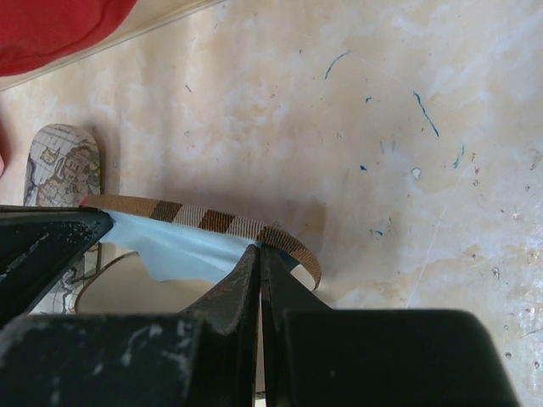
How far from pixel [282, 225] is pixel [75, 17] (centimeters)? Around 13.7 centimetres.
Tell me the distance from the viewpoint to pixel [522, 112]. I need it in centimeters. Roughly 14.1 centimetres from the viewpoint.
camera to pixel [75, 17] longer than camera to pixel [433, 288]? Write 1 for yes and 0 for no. 0
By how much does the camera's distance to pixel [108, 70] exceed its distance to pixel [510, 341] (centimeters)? Something like 12.1 centimetres.
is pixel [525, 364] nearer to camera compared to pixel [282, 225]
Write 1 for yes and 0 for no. 1
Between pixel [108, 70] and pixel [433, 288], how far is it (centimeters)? Straight line: 27.9 centimetres.
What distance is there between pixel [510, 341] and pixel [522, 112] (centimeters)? Somewhere around 10.0 centimetres.
